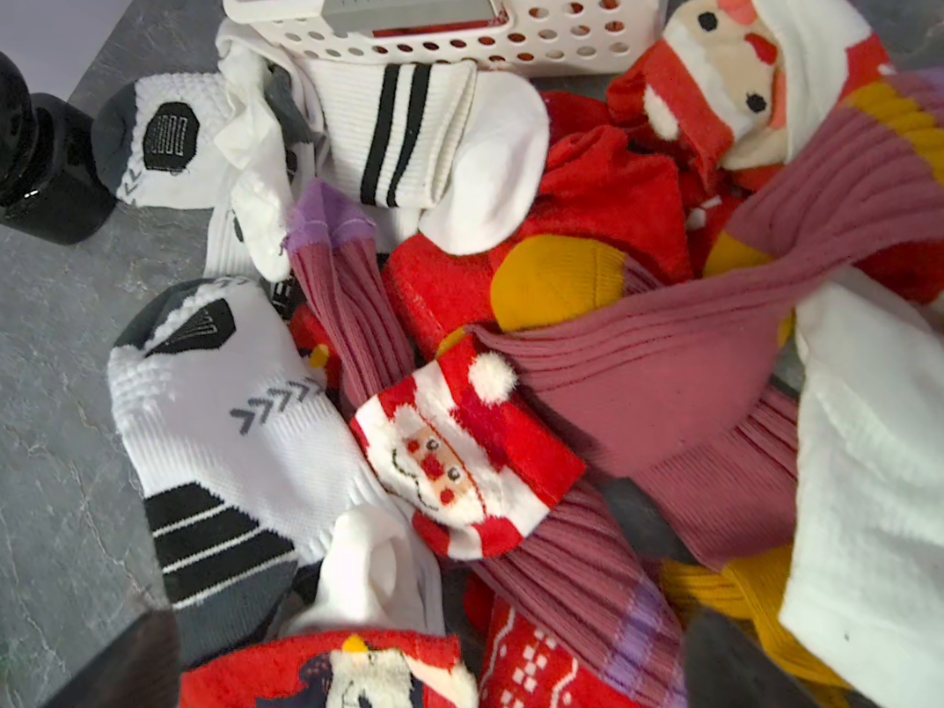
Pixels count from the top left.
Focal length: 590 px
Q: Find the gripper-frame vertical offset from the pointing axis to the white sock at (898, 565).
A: Move 5.3 cm down.
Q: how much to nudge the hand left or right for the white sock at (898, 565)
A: Should be 14.0 cm right.
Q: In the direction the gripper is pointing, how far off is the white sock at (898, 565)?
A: Around 6.5 cm to go.
